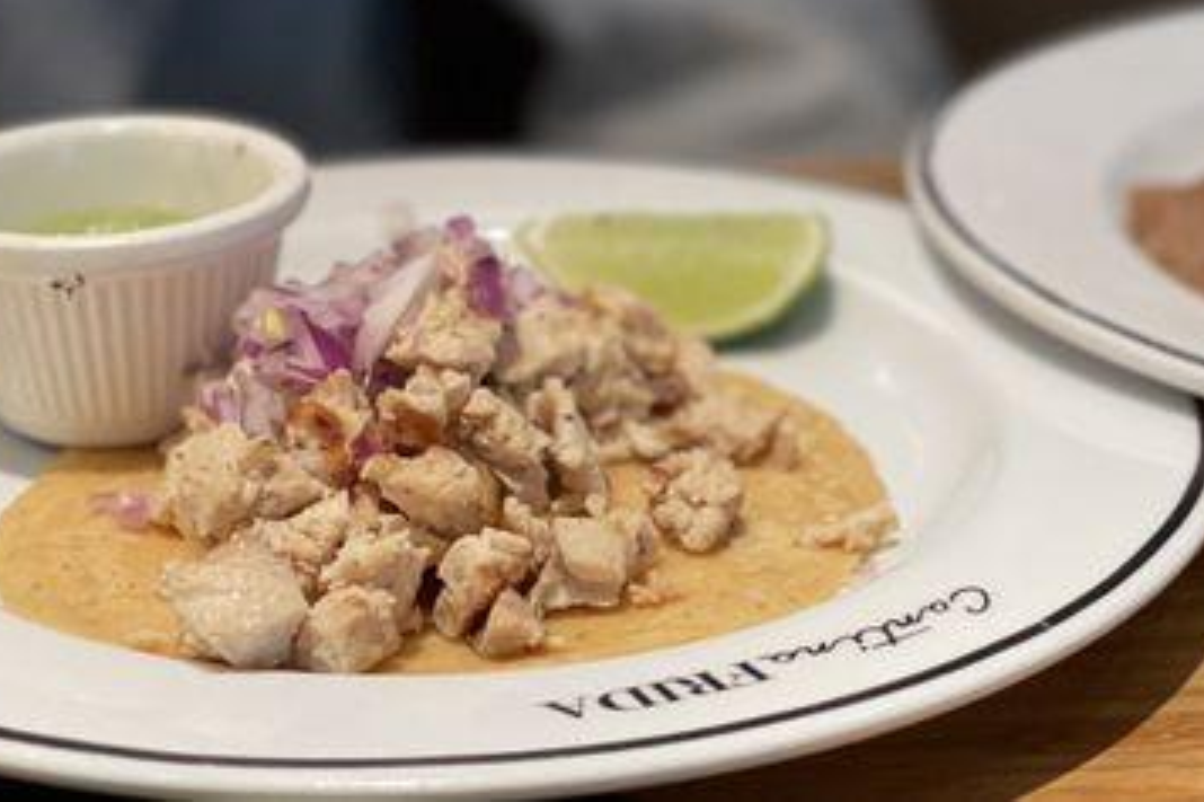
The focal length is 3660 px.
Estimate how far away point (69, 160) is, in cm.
62.0
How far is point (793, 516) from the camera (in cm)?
60.0
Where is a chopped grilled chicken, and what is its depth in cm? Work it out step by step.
Pixel: (238, 604)
Opposite edges: (164, 576), (302, 624)
Size in the image = √((302 - 164)² + (624 - 576)²) = 146 px
Real size ≈ 2.1 cm
Depth = focal length · real size / size in the image = 3660 · 2.1 / 146 = 52.6 cm
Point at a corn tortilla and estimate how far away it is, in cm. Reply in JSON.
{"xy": [705, 590], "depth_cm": 57.2}
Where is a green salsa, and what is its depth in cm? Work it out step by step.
Pixel: (103, 221)
Opposite edges: (25, 228), (191, 214)
Size in the image = √((191 - 25)² + (228 - 214)²) = 167 px
Real size ≈ 2.8 cm
Depth = focal length · real size / size in the image = 3660 · 2.8 / 167 = 61.4 cm
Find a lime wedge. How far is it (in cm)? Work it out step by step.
Pixel: (688, 262)
Opposite edges: (515, 241), (816, 272)
Size in the image = √((816 - 515)² + (272 - 241)²) = 303 px
Real size ≈ 5.5 cm
Depth = focal length · real size / size in the image = 3660 · 5.5 / 303 = 66.4 cm
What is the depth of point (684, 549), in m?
0.584
